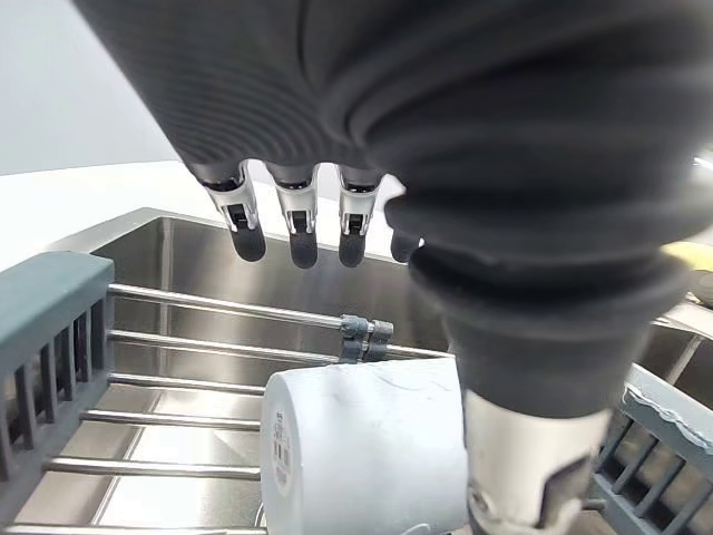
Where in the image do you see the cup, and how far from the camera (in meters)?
[368, 446], 0.129 meters

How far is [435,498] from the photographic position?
129 millimetres

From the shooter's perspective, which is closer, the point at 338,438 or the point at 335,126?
the point at 335,126

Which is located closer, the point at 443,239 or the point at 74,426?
the point at 443,239

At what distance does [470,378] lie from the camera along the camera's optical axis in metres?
0.07

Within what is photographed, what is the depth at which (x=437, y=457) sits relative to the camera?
0.13m

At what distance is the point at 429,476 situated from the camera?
130 millimetres

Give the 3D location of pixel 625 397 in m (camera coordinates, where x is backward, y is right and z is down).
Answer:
(-0.231, 0.177, 0.083)

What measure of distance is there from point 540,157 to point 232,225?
0.14m

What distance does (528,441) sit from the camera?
0.07 meters

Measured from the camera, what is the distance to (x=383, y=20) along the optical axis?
0.05 meters

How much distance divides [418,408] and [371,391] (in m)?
0.02

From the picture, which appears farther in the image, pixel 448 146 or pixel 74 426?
pixel 74 426

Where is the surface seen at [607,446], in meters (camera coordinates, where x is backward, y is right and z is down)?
(-0.236, 0.169, 0.119)

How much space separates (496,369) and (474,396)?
11 mm

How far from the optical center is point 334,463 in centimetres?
12.3

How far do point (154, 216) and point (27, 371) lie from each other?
0.23m

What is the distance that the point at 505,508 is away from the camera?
7.8 centimetres
